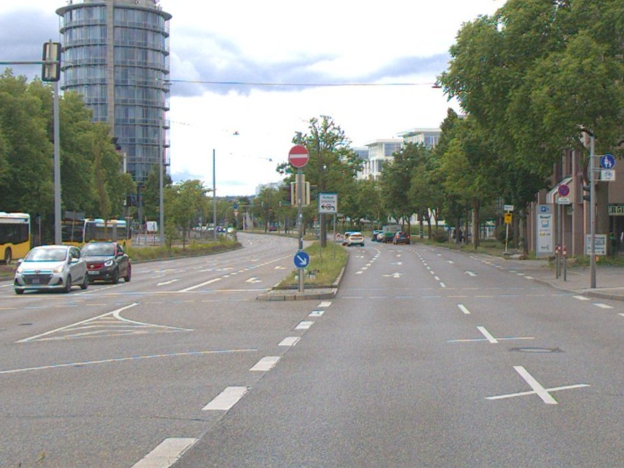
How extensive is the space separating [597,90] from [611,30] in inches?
120

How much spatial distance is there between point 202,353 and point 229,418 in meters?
5.51

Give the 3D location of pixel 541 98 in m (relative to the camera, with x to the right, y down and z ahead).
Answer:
(9.27, -5.25, 42.73)

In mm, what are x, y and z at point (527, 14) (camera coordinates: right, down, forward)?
(9262, -9009, 45356)

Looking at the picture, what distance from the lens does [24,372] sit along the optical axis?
1335cm

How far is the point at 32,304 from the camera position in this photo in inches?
1137

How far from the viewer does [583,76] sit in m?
42.3

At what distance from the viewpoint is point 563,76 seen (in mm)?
42155

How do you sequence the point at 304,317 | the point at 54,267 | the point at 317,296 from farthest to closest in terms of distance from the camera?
the point at 54,267, the point at 317,296, the point at 304,317

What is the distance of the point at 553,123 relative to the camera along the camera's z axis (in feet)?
140

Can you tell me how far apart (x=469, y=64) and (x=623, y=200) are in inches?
640

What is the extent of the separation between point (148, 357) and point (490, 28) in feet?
115

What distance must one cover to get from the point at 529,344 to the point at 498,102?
1264 inches

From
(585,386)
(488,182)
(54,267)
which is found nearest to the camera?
(585,386)

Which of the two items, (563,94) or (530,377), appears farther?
(563,94)

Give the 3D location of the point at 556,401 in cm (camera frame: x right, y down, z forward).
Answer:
(230, 150, 994)

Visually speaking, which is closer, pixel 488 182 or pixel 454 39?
pixel 454 39

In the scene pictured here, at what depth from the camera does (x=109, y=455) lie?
7719 mm

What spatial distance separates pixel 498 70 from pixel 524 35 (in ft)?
6.81

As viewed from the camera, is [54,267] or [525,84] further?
[525,84]

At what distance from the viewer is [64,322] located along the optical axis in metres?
22.2

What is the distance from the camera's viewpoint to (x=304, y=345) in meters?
15.8

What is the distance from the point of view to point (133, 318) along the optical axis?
2289 centimetres
